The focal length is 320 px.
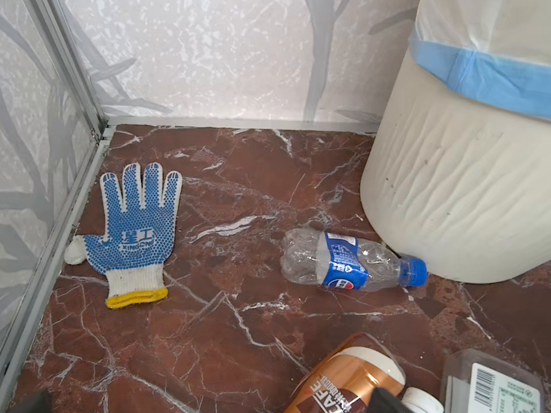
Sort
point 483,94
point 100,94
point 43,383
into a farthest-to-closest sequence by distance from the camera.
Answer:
point 100,94
point 43,383
point 483,94

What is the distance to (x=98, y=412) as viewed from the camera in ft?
0.953

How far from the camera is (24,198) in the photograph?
392 millimetres

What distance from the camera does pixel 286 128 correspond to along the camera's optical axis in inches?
21.67

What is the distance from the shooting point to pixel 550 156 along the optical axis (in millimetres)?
266

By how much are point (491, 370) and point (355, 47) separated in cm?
40.0

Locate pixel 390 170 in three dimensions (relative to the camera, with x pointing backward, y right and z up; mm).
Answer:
(-386, 120, 35)

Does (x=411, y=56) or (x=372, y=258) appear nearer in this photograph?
(x=411, y=56)

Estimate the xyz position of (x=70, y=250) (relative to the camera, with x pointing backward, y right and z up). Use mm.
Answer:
(-377, -275, -55)

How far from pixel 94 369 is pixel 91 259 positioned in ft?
0.418

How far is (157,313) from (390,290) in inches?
10.99

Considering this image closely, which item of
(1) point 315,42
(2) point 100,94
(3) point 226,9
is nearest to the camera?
(3) point 226,9

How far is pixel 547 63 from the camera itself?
22.9 cm

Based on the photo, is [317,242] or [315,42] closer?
[317,242]

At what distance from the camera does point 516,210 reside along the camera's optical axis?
0.310 m

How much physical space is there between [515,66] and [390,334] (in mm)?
256

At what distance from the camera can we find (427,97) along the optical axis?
308 mm

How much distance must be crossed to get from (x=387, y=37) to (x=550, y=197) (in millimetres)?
298

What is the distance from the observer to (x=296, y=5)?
45.1 centimetres

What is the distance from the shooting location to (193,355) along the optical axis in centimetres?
33.5

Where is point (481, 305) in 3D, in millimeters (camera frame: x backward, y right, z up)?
(-412, 226, -108)

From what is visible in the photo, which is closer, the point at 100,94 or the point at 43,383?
the point at 43,383
